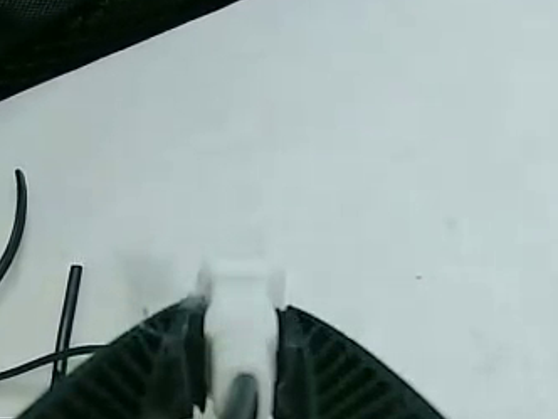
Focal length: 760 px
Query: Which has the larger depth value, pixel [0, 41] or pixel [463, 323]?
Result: The farther one is pixel [0, 41].
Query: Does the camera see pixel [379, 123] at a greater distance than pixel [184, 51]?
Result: Nope.
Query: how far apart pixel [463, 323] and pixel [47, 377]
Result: About 0.165 m, straight-line.
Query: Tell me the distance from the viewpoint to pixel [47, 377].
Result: About 0.305 m from the camera.
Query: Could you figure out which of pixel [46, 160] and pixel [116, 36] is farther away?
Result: That's pixel [116, 36].
